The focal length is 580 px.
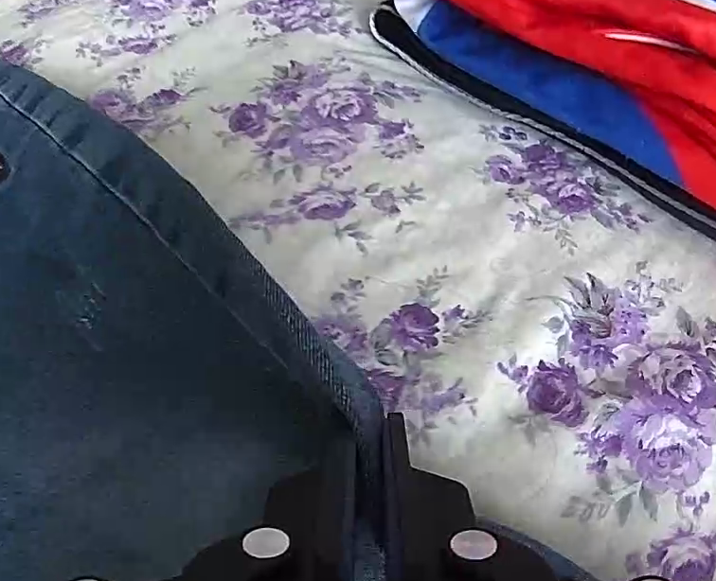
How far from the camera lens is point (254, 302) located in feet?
0.515

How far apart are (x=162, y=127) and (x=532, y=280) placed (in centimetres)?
16.1

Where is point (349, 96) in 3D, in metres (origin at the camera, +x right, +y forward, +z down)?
(-0.004, 0.235, -0.081)

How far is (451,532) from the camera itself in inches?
3.29

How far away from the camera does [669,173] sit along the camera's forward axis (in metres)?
0.174

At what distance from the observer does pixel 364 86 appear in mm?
239

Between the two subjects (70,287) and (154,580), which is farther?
(70,287)

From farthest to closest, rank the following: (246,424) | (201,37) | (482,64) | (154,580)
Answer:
(201,37) > (482,64) > (246,424) > (154,580)

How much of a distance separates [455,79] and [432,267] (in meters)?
0.097

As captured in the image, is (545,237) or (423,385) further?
(545,237)

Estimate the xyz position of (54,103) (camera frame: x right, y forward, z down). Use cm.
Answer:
(-12.7, 21.1, -7.7)

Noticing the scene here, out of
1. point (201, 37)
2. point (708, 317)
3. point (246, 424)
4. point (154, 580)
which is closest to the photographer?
point (154, 580)

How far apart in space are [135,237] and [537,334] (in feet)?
0.415

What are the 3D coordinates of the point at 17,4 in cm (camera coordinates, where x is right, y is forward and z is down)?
(-23.1, 31.1, -19.3)

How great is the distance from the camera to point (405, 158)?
0.696 ft

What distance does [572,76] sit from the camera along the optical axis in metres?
0.192

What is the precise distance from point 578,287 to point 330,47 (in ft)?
0.535

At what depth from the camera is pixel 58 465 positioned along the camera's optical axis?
0.134 m

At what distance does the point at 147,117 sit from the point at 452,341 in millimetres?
163

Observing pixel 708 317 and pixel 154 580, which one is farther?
pixel 708 317

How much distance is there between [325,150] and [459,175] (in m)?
0.052

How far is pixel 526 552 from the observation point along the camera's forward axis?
0.075m

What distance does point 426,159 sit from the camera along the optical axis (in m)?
0.211
